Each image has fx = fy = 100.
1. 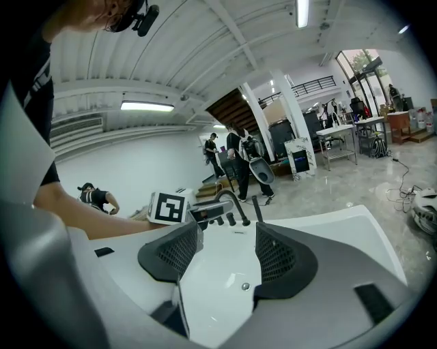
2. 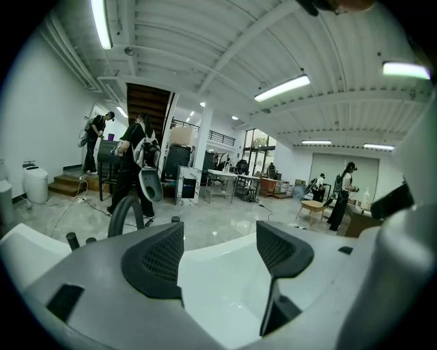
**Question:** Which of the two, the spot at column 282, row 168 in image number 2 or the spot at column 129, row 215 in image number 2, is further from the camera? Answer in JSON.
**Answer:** {"answer": "spot at column 282, row 168 in image number 2"}

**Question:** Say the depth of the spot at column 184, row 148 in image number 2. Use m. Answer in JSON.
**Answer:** {"answer_m": 2.57}

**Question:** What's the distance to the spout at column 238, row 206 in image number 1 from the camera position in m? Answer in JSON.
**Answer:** {"answer_m": 0.58}

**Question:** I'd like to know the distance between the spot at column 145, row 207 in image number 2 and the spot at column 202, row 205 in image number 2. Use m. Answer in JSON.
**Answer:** {"answer_m": 1.22}

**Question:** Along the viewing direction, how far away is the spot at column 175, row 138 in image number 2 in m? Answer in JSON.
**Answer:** {"answer_m": 3.75}

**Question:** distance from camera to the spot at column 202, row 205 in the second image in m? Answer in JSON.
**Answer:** {"answer_m": 2.26}

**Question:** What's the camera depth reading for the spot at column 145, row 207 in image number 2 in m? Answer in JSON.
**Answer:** {"answer_m": 1.29}

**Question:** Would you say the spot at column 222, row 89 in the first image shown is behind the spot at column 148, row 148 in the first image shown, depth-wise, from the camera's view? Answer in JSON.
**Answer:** {"answer": false}

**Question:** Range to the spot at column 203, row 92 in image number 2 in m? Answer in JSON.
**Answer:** {"answer_m": 2.28}

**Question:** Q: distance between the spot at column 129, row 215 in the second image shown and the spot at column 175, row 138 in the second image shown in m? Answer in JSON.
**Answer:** {"answer_m": 3.27}

